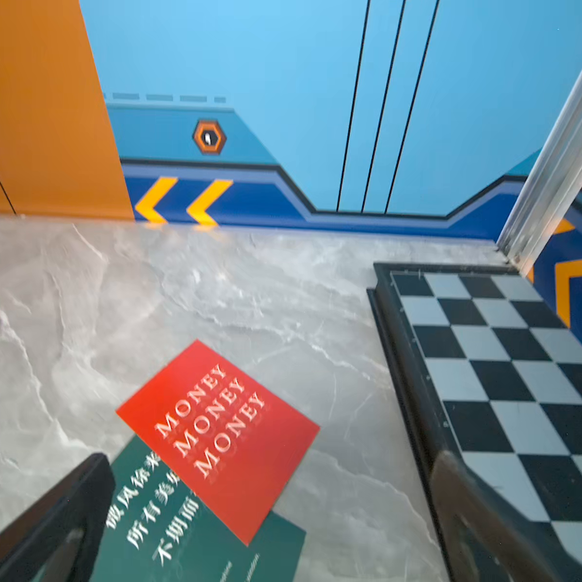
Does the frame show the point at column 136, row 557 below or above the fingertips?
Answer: Below
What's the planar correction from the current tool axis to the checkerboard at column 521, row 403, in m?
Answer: Right 0.184 m, then down 0.093 m
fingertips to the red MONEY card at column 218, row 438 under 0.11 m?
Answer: Nope
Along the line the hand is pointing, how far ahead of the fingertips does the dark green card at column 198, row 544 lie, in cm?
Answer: 5.3 cm
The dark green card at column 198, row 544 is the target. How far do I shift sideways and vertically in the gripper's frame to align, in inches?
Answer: Left 1.8 in, then down 5.6 in
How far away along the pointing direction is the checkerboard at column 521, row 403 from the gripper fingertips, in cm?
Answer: 11.7 cm
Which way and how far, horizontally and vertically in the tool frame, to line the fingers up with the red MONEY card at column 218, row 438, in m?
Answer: Left 0.043 m, then down 0.127 m
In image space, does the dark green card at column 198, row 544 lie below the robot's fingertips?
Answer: Yep
